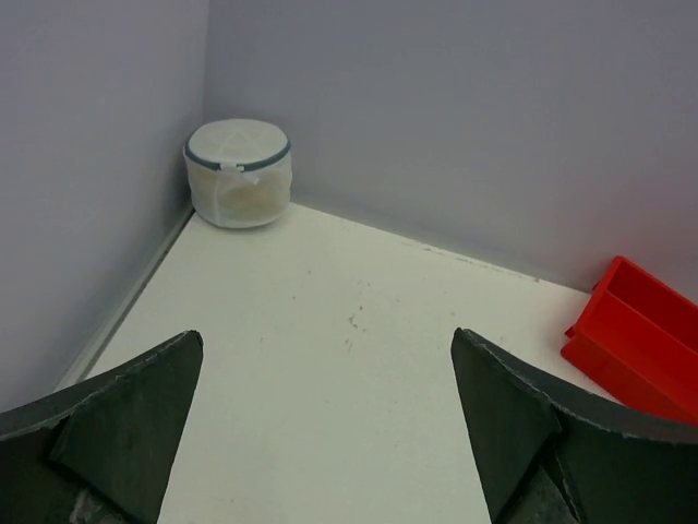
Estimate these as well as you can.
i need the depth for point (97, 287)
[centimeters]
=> ~54.8 centimeters.
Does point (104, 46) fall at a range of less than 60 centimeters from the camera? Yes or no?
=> Yes.
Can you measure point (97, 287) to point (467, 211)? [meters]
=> ~0.624 meters.
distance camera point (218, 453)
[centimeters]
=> ~47.3 centimeters.
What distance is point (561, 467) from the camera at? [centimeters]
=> ~7.6 centimeters.
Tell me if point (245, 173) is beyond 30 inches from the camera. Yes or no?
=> No.
